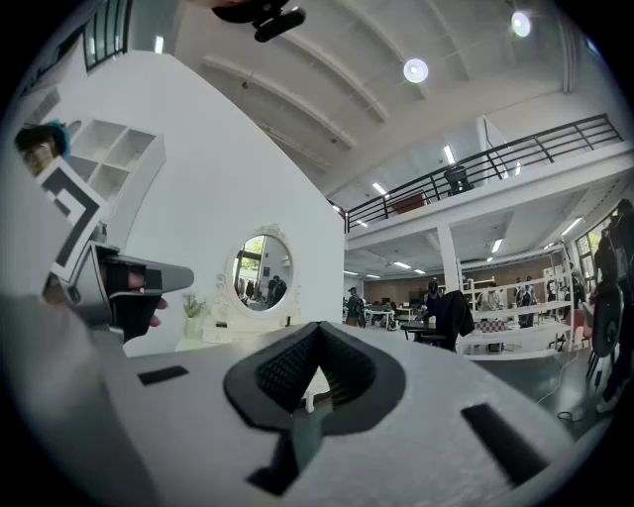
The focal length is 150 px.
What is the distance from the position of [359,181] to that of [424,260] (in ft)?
12.593

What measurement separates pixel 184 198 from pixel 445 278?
3.408 meters

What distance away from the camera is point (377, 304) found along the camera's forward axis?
19.971 feet

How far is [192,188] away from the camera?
33.19 inches

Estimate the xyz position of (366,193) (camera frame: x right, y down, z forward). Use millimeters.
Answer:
(1799, -2166, 5383)

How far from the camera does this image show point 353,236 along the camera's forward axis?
12.925 feet

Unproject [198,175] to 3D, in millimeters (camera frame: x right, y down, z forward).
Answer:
(-904, -560, 877)

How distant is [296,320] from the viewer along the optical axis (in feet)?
3.654

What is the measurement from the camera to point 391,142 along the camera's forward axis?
3.557 metres

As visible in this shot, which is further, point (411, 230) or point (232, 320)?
point (411, 230)

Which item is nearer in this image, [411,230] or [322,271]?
[322,271]

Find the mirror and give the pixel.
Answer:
(263,271)

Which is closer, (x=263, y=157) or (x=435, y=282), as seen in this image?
(x=263, y=157)

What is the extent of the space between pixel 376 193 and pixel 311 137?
3.108m

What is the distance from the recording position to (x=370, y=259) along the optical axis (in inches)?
200.66

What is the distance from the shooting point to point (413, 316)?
18.680 ft

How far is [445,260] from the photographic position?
2.123m

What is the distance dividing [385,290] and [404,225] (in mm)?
4203
